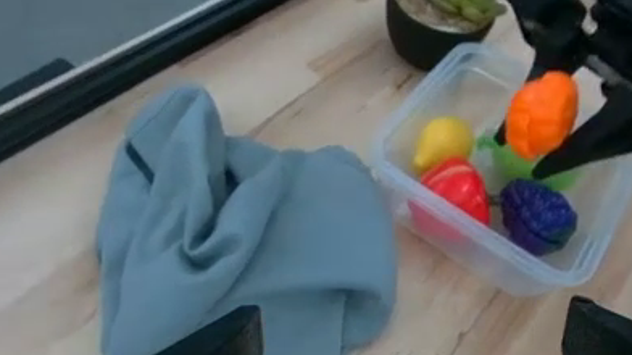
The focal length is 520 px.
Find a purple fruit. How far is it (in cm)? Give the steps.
Position in the image: (540, 220)
Edges: (501, 194), (569, 239)
Size in pixels = sqrt((569 - 501)^2 + (239 - 194)^2) = 82 px
Physical size: about 5.7 cm
Distance = focal length * physical size / size in pixels = 520 * 5.7 / 82 = 36.1 cm
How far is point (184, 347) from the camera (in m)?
0.084
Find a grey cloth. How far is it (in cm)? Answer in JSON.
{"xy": [244, 223], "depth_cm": 29.3}
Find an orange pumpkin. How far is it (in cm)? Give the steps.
Position in the image: (544, 105)
Edges: (511, 146), (575, 82)
Size in pixels = sqrt((575 - 511)^2 + (146 - 82)^2) = 91 px
Physical size: about 5.8 cm
Distance = focal length * physical size / size in pixels = 520 * 5.8 / 91 = 33.1 cm
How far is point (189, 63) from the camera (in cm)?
44.7
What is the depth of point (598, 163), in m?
0.443
